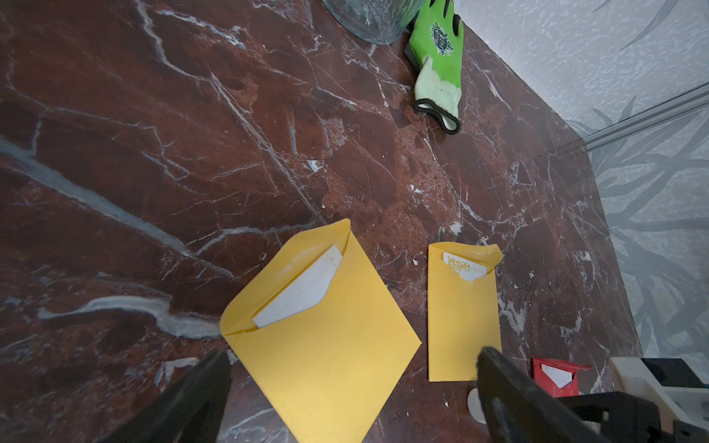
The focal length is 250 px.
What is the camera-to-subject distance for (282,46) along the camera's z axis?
214 millimetres

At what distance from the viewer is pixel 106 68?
144mm

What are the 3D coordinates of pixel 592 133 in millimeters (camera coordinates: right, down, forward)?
(678, -230, 700)

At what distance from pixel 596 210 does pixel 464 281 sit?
0.558 meters

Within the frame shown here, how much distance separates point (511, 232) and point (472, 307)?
14.6cm

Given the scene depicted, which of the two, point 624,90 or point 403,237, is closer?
point 403,237

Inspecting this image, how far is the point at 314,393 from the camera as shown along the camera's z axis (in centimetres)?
15.7

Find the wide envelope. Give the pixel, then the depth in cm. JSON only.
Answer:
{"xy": [329, 383], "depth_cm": 16.4}

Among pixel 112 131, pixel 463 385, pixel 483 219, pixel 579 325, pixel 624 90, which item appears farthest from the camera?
pixel 624 90

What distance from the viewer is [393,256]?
0.221 metres

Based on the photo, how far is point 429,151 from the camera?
0.287 meters

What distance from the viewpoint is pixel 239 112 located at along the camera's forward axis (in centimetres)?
17.9

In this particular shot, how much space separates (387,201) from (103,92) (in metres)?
0.204

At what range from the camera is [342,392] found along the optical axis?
0.167 meters

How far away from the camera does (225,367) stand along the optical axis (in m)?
0.094

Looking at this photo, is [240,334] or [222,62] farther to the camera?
[222,62]

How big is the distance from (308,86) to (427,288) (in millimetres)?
202

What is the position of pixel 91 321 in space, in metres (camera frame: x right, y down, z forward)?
(-0.123, 0.044, 0.116)
